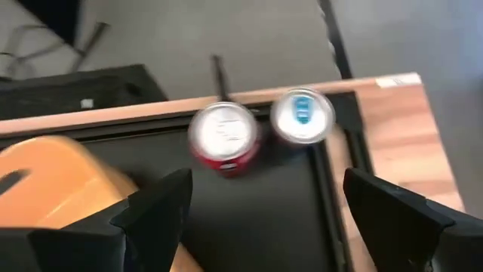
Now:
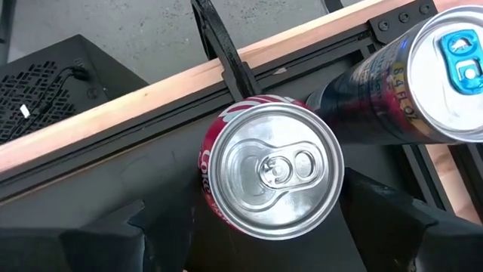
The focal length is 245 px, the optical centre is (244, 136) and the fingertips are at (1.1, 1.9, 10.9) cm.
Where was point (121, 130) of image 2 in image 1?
[149, 119]
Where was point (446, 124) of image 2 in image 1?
[295, 135]
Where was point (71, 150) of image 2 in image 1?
[112, 123]
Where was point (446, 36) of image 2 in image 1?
[296, 99]
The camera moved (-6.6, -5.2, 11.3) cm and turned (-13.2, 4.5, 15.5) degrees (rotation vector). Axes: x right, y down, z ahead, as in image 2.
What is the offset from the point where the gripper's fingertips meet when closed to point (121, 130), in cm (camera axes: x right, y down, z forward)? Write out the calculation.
Match in image 1: (149, 119)
Lens distortion: small
Without the rotation = (149, 119) rotated by (13.2, -4.5, -15.5) degrees = (114, 91)
Parallax in y = 91 − 130 = -39 px
Pixels from centre = 91 − 136 = -45 px
Depth = (focal length × move down − pixels from centre × move ahead) ÷ parallax = (245 × (-5.2) − (-45) × 11.3) ÷ (-39) = (-1274 − (-508.5)) ÷ (-39) = -765.5 ÷ (-39) = 19.6 cm
Right of the camera = (x − centre x) × depth ÷ focal length = (121 − 244) × 19.6 ÷ 245 = -9.8 cm
Down from the camera = (y − centre y) × depth ÷ focal length = (130 − 136) × 19.6 ÷ 245 = -0.5 cm
From the fingertips = (right, down, depth) − fingertips = (-9.8, -0.5, 19.6) − (1.1, 1.9, 10.9) = (-10.9, -2.4, 8.7) cm
Would the fingertips close on that exact spot? no
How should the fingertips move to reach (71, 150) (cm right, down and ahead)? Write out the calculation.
Match in image 1: (112, 123)
Lens distortion: small
Without the rotation = (112, 123) rotated by (13.2, -4.5, -15.5) degrees = (76, 105)
Parallax in y = 105 − 150 = -45 px
Pixels from centre = 105 − 136 = -31 px
Depth = (focal length × move down − pixels from centre × move ahead) ÷ parallax = (245 × (-5.2) − (-31) × 11.3) ÷ (-45) = (-1274 − (-350.3)) ÷ (-45) = -923.7 ÷ (-45) = 20.5 cm
Right of the camera ≈ -14.7 cm
Down from the camera ≈ 1.2 cm
From the fingertips = (right, down, depth) − fingertips = (-14.7, 1.2, 20.5) − (1.1, 1.9, 10.9) = (-15.8, -0.7, 9.6) cm
Would the fingertips close on that exact spot? no
